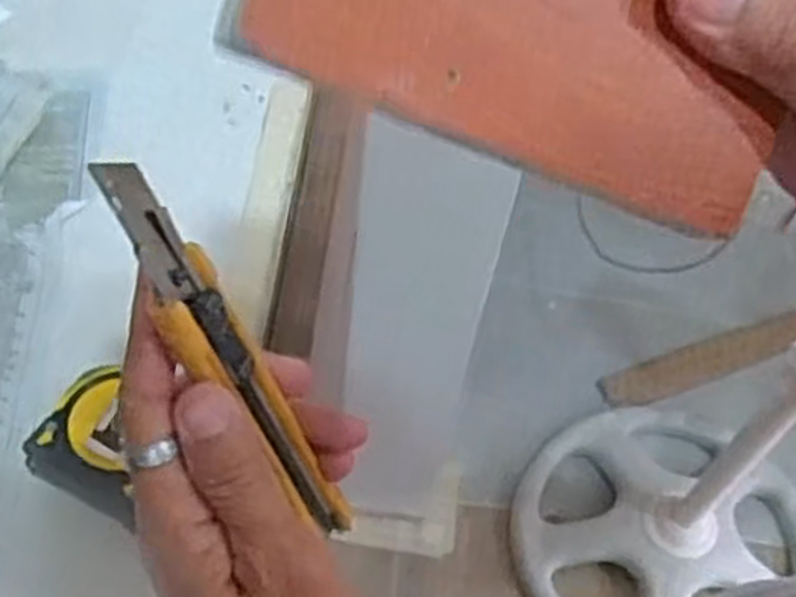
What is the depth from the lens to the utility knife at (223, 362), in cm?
30.4
